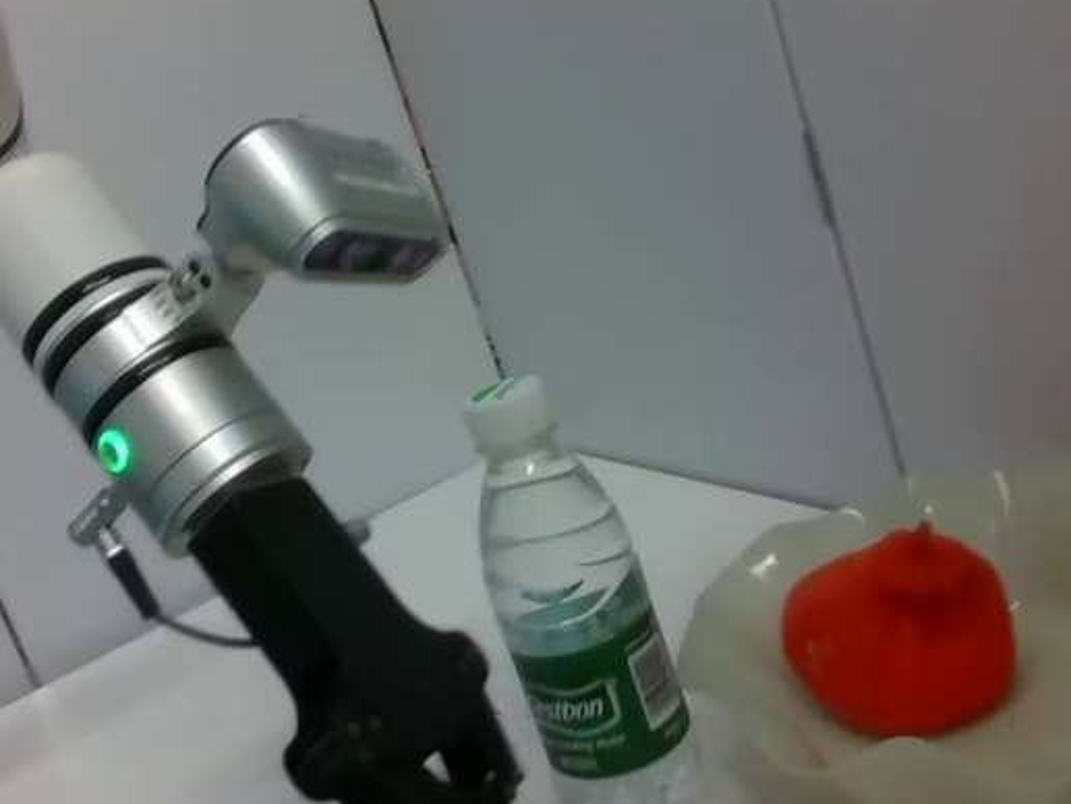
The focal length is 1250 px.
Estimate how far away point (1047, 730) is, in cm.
46.0
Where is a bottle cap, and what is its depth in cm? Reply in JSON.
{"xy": [506, 413], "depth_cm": 45.8}
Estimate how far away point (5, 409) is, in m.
0.862
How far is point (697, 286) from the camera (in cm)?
72.7
